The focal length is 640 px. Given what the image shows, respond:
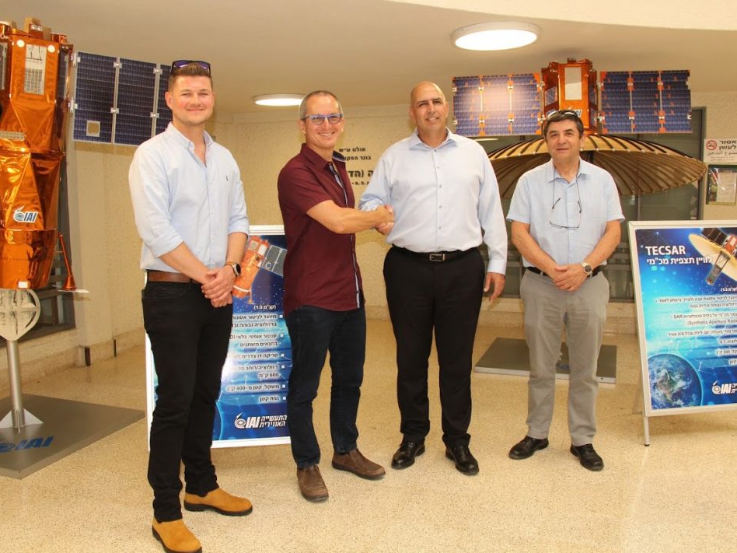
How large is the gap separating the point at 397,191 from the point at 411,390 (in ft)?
3.02

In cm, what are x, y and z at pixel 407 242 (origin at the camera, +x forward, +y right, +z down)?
(283, 17, -15)

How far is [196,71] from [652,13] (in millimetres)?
2773

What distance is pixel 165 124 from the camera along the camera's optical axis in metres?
3.60

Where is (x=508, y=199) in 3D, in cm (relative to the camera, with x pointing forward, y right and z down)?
(656, 143, -79)

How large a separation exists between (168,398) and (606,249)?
1970 millimetres

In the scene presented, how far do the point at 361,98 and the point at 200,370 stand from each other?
4.42 m

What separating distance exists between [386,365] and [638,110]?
2.57 m

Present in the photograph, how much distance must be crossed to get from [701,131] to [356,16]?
421 cm

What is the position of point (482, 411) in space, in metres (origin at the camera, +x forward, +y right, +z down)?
(3.92, 0.69, 0.82)

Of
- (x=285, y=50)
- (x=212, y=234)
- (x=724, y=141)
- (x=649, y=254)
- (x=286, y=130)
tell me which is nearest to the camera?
(x=212, y=234)

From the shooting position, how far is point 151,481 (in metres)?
2.30

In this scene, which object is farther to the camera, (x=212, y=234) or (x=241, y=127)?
(x=241, y=127)

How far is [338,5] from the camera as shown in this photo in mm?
3309

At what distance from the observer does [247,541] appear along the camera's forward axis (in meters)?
2.44

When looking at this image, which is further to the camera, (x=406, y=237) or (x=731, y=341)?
(x=731, y=341)

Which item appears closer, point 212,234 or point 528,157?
point 212,234

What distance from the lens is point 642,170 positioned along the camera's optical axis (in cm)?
461

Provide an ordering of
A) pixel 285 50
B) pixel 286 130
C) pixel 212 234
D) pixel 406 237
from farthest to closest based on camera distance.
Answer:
pixel 286 130, pixel 285 50, pixel 406 237, pixel 212 234

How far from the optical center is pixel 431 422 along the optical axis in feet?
12.2

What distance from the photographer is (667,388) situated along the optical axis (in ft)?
11.1

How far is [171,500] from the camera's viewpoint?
7.64 feet

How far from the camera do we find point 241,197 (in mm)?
2561
